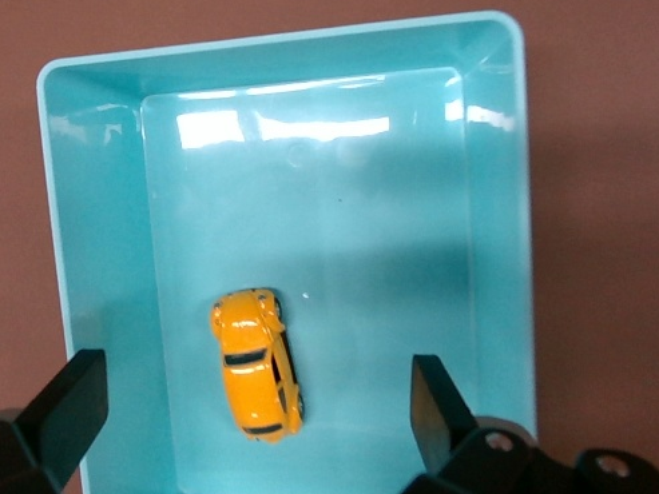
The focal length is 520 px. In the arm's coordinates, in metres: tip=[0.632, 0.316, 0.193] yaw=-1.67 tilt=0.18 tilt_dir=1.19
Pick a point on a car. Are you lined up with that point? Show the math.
Car: pixel (249, 329)
Going straight down, the gripper lands at: (327, 266)
Offset right in the picture ≈ -0.049 m
Offset up in the picture ≈ -0.037 m
Picture right, in the arm's axes = (cos(yaw), sin(yaw)) = (cos(-1.67), sin(-1.67)) = (-0.099, -0.995)
Picture up, in the arm's axes = (-sin(yaw), cos(yaw)) = (0.995, -0.099)
Move = offset right * picture right + offset up * picture up = -0.049 * (-0.099, -0.995) + (-0.037) * (0.995, -0.099) = (-0.032, 0.052) m
Goal = tip + move = (0.632, 0.316) + (-0.032, 0.052) = (0.600, 0.368) m
Distance to move = sqrt((-0.032)^2 + 0.052^2) = 0.061 m
Lined up (within 0.02 m)? 0.061 >= 0.02, so no
